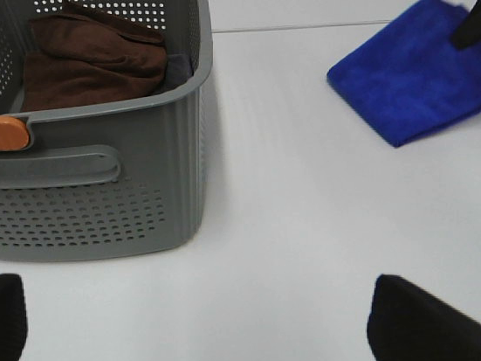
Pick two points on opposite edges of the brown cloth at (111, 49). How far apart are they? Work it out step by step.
Actual span: about 19.8 cm
Edge pixels: (25, 59), (165, 44)
Apparent span = sqrt((165 - 25)^2 + (59 - 44)^2) = 141 px
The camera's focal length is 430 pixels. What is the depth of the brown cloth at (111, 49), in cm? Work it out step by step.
Depth = focal length * actual span / apparent span = 430 * 19.8 / 141 = 60.4 cm
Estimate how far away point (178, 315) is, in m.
0.380
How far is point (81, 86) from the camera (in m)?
0.566
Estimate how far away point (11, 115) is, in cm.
27.4
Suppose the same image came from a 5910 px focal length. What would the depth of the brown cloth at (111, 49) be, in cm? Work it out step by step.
Depth = focal length * actual span / apparent span = 5910 * 19.8 / 141 = 829.9 cm
